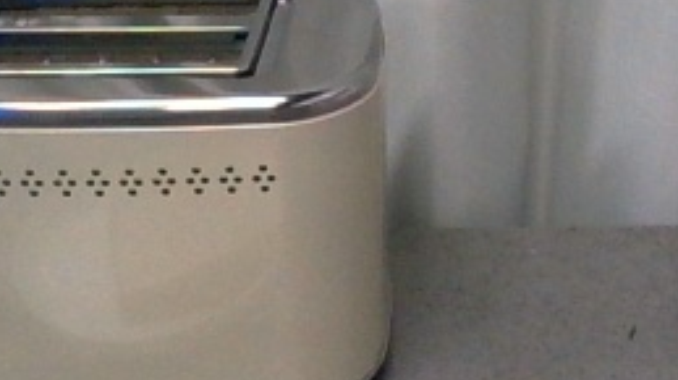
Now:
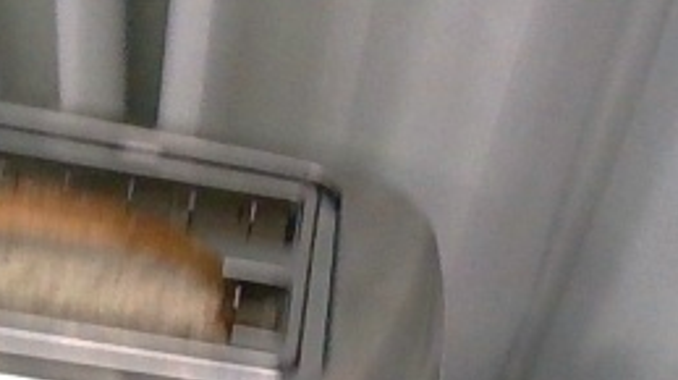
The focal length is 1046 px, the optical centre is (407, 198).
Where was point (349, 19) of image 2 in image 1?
out of view
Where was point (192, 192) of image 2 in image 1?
[176, 3]
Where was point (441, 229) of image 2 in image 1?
[420, 54]
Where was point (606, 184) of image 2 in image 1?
out of view
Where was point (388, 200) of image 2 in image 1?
out of view
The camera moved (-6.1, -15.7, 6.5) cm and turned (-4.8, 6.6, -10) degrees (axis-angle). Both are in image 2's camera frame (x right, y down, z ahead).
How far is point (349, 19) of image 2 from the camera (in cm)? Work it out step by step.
In image 1: out of view, so can't triangulate
Estimated depth: about 52.0 cm
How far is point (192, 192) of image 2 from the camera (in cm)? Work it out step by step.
In image 1: (176, 3)
Lens distortion: small
Without the rotation = (176, 3) rotated by (4.8, -6.6, 10) degrees = (88, -147)
Parallax in y = -147 - 192 = -339 px
Pixels from centre = -147 - 198 = -345 px
Depth = (focal length * move down - pixels from centre * move ahead) / parallax = (1046 * (-15.7) - (-345) * 6.5) / (-339) = (-16422.2 - (-2242.5)) / (-339) = -14179.7 / (-339) = 41.8 cm
